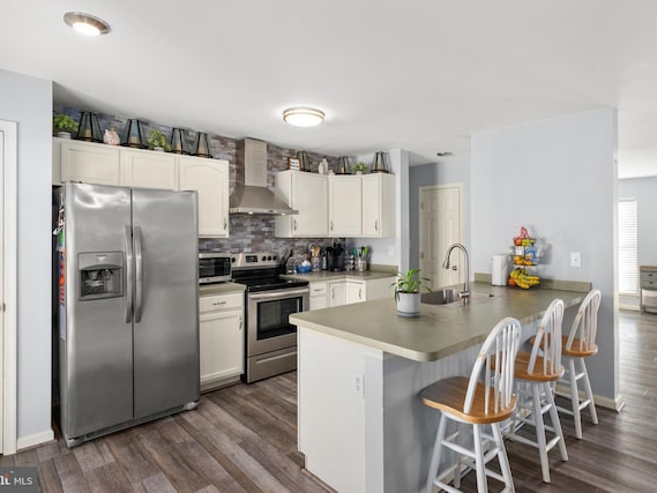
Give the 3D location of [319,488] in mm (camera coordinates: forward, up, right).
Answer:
(2142, -1315, -50)

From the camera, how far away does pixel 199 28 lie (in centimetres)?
200

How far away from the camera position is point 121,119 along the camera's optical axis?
3.50 meters

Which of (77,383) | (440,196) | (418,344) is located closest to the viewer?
(418,344)

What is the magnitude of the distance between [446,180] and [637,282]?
15.9 ft

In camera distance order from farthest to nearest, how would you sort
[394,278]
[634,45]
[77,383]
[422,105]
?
[394,278] → [422,105] → [77,383] → [634,45]

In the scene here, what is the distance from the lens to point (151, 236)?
2.88 meters

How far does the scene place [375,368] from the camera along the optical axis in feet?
5.94

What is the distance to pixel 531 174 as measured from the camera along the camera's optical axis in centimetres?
363

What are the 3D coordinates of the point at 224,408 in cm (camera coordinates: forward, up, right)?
(320, -131, -84)

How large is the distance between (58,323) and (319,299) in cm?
237

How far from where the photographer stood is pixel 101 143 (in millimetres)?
3158

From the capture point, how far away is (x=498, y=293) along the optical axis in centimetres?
317

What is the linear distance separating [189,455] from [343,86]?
8.71ft

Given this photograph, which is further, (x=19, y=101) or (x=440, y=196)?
(x=440, y=196)

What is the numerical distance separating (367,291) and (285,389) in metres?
1.45

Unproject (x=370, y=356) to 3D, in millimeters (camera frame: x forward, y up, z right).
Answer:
(1839, -510, 193)

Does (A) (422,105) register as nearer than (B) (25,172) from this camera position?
No

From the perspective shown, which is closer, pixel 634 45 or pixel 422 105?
pixel 634 45

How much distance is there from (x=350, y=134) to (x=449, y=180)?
2.08m

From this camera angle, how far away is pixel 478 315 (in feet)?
7.54

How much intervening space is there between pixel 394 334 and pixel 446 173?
4237mm

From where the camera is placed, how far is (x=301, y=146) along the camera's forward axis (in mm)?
4659
